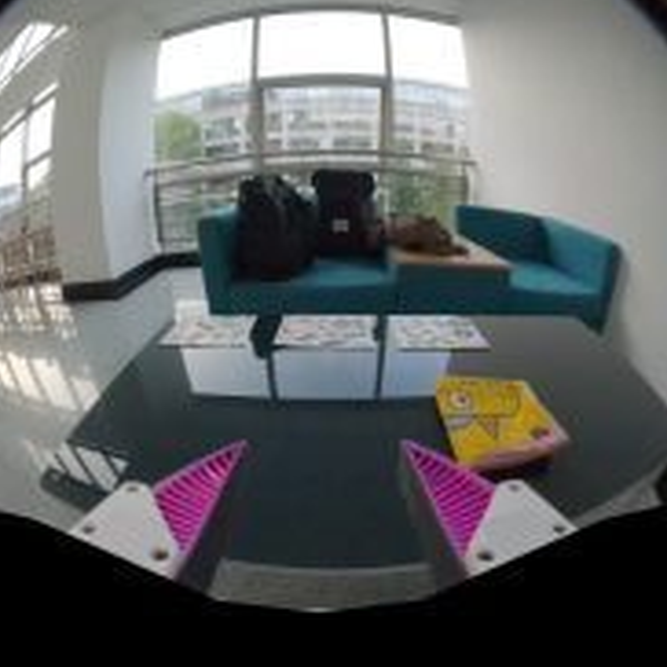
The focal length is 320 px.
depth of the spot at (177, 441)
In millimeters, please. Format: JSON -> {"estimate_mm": 410}
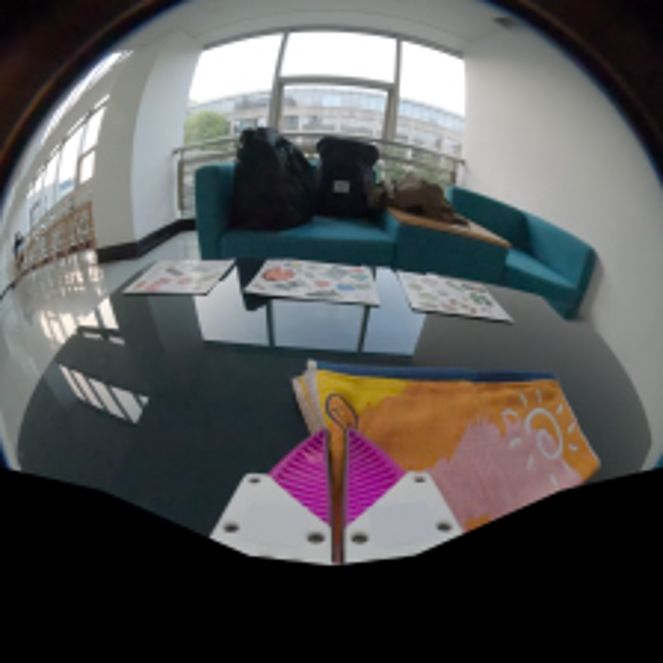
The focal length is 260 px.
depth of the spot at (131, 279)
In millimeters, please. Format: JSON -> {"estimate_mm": 427}
